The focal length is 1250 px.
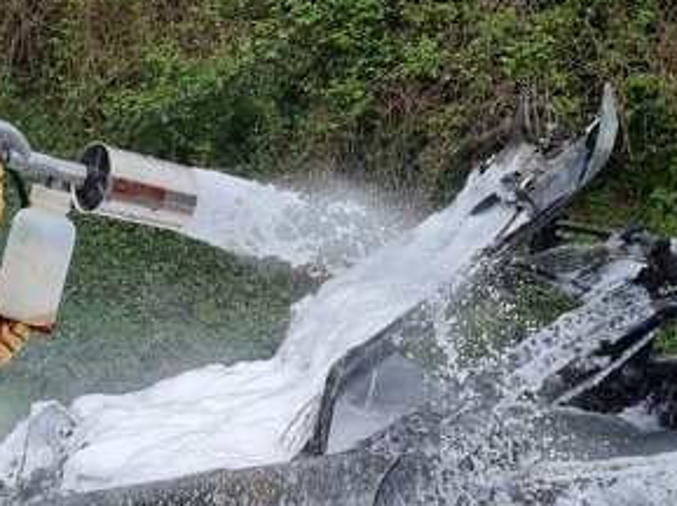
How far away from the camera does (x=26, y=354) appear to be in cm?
789

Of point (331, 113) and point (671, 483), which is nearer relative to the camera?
point (671, 483)

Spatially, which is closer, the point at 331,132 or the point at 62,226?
the point at 62,226

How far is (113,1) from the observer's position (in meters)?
8.97

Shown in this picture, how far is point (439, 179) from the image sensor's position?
8617mm

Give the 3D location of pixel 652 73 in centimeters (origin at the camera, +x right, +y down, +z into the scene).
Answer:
(204, -115, 857)

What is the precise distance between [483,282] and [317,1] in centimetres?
536

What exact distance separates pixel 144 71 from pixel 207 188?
5.43 meters

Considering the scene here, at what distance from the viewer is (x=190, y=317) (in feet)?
27.4

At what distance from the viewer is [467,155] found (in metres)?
8.64

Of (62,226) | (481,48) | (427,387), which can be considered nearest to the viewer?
(62,226)

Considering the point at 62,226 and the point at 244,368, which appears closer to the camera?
the point at 62,226

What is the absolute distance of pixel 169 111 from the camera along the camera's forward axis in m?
8.47

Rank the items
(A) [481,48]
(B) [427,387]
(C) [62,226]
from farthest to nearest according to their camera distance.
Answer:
(A) [481,48] > (B) [427,387] > (C) [62,226]

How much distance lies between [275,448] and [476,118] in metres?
5.35

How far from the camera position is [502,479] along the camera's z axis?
3.24 meters

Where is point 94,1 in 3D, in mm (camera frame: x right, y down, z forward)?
(-1738, -1781, 8968)

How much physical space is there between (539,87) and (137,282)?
2952 mm

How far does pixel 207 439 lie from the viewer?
361cm

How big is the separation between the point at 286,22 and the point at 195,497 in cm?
587

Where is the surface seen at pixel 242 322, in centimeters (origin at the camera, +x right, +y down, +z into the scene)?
(-64, 46, 829)

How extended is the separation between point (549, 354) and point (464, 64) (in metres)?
5.33

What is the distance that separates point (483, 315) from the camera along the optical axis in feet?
11.8
